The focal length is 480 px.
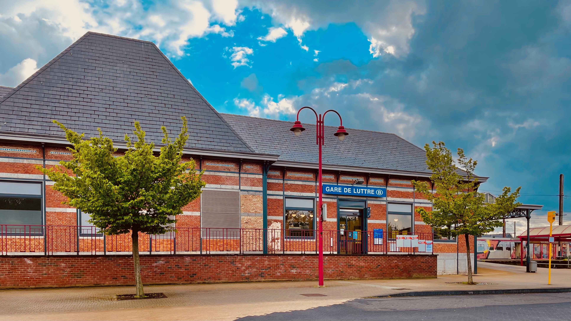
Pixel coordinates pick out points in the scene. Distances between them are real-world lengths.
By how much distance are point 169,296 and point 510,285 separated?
13.2 m

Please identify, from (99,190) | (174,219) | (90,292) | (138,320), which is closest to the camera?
(138,320)

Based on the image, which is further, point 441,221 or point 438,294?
point 441,221

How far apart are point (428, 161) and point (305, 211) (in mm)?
6131

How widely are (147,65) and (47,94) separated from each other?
4622mm

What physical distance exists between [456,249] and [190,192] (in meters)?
17.7

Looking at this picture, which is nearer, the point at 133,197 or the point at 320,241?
the point at 133,197

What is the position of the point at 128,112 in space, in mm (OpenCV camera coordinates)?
(-6337, -1950, 19531)

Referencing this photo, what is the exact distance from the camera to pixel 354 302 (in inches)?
495

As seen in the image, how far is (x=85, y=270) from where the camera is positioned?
1548cm

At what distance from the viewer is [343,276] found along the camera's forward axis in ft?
64.4

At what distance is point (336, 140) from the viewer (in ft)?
89.8

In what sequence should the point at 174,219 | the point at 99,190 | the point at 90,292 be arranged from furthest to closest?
the point at 174,219, the point at 90,292, the point at 99,190

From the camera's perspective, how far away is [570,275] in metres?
26.5

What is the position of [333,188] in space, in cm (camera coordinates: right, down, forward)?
(230, 134, 2312)

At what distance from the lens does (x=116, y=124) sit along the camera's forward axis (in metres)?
18.9

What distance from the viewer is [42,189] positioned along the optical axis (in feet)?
56.4

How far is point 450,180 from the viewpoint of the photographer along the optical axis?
19375 millimetres

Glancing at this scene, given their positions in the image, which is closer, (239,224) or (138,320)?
(138,320)

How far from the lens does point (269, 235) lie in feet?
70.2

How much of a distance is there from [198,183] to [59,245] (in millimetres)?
7112

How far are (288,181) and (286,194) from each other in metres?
0.61

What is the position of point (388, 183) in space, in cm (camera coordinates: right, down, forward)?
(528, 120, 2473)
